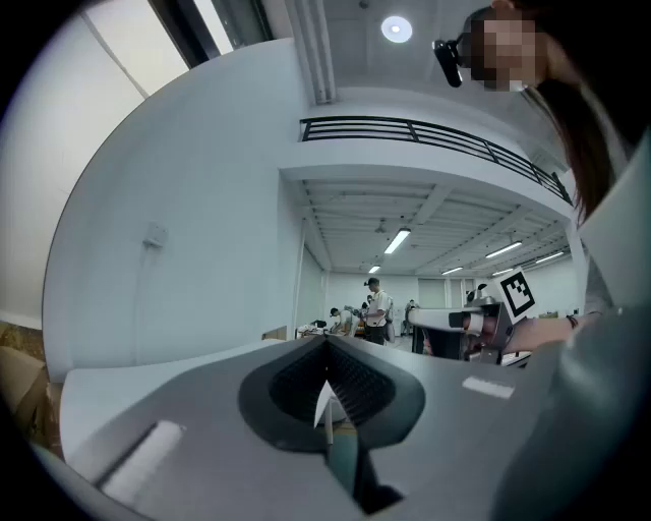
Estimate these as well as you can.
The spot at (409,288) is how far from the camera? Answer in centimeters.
572.2 cm
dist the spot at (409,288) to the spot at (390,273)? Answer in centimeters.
101.9 cm
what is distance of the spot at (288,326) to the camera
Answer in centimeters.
197.2 cm
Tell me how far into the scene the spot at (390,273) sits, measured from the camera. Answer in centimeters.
597.8 cm
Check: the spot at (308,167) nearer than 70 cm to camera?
no
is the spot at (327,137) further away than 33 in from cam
yes
